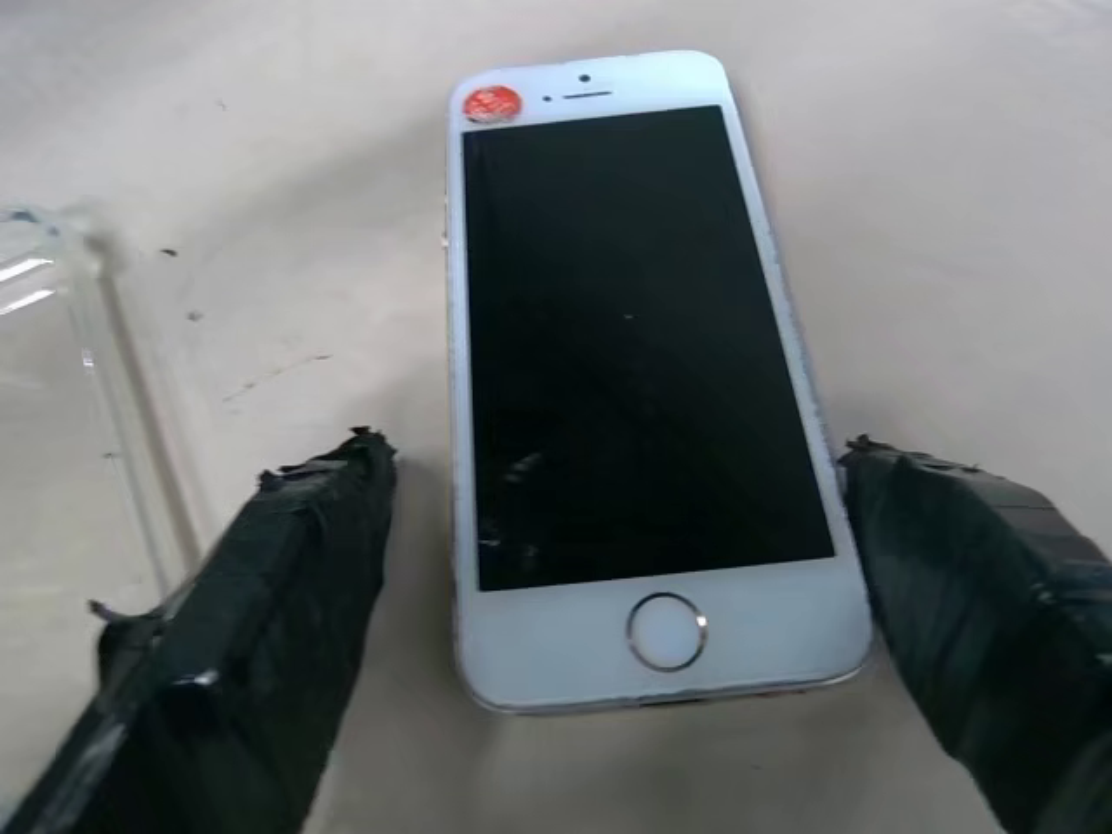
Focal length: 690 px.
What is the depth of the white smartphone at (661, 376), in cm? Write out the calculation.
Physical size ~ 5.3 cm
Edge pixels: (450, 396), (805, 364)
Size in pixels = sqrt((805 - 450)**2 + (396 - 364)**2) = 356 px
Distance = focal length * physical size / size in pixels = 690 * 5.3 / 356 = 10.3 cm
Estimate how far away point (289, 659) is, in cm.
6.3
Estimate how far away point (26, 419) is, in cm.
11.2
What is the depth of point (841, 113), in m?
0.13
